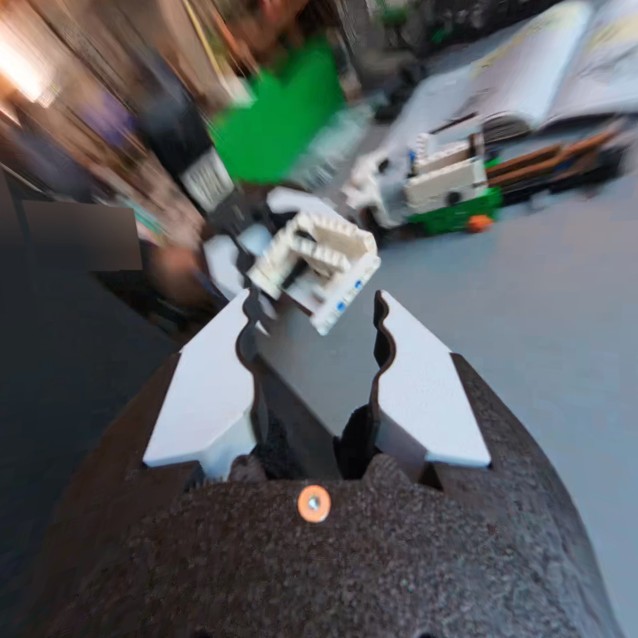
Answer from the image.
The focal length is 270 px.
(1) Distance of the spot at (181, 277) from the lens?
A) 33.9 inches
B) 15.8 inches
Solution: B)
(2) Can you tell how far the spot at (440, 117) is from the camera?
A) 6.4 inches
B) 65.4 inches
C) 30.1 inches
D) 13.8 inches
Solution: D)
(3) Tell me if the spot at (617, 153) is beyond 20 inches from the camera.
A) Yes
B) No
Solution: B)
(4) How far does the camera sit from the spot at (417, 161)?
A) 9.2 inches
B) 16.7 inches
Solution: A)
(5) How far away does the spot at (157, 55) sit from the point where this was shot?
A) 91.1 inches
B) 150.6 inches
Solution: B)
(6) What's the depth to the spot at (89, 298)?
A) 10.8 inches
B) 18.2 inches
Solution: A)
